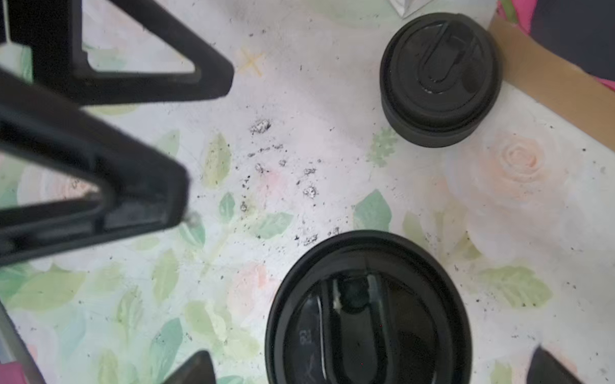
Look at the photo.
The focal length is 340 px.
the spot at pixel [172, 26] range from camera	15.8 cm
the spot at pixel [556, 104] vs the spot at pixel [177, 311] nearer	the spot at pixel [556, 104]
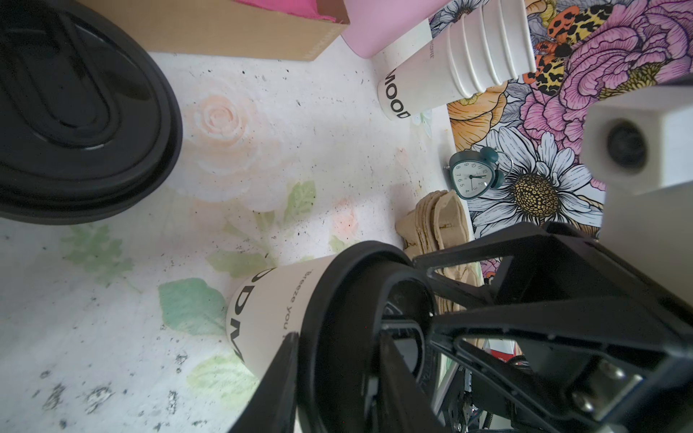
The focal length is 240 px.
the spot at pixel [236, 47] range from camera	18.2 cm
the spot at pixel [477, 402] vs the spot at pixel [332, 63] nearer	the spot at pixel [332, 63]
